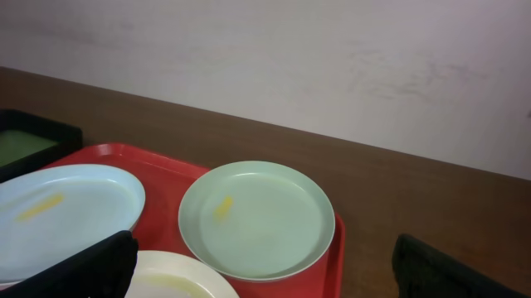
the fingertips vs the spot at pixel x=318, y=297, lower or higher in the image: Higher.
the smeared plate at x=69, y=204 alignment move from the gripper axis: Left: 24.4cm; down: 13.1cm.
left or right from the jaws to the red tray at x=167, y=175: Left.
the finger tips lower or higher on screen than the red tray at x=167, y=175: Lower.
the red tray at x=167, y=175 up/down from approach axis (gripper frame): Down: 13.8cm.
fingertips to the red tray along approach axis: 28.5cm.
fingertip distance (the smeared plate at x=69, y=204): 34.2cm.
